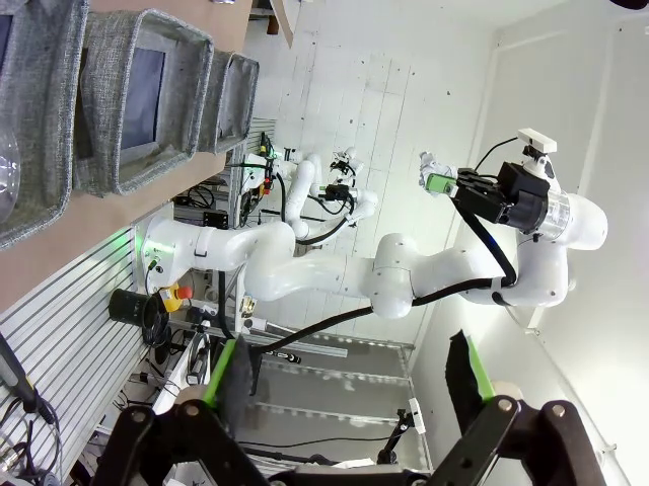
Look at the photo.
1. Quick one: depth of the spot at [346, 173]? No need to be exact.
2.7 metres
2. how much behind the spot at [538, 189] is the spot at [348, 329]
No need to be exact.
3.8 metres
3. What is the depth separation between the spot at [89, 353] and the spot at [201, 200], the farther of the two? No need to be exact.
1.6 metres
